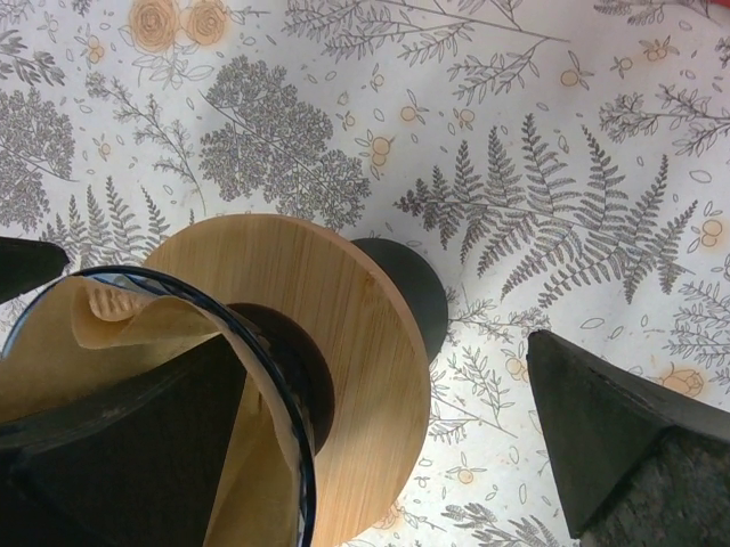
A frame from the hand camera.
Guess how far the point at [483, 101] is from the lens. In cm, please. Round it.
About 27 cm from the camera.

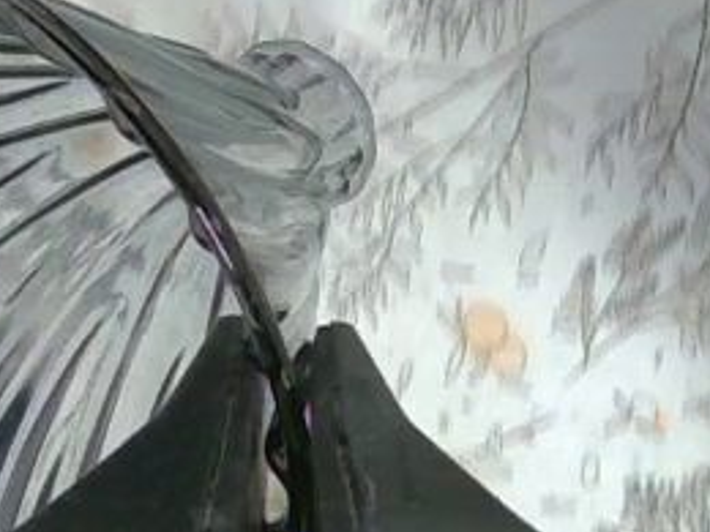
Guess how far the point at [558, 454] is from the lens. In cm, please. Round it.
About 26 cm from the camera.

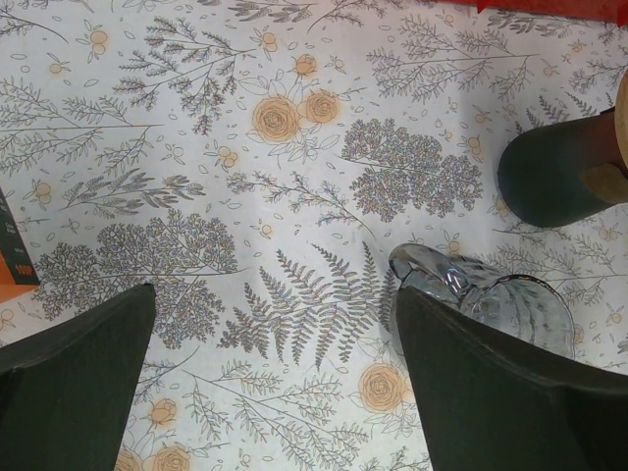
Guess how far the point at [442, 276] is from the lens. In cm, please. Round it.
About 31 cm from the camera.

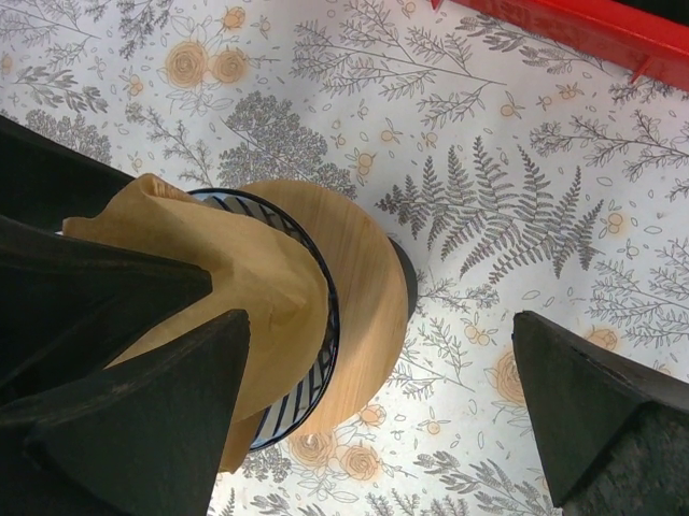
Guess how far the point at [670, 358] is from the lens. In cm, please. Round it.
About 29 cm from the camera.

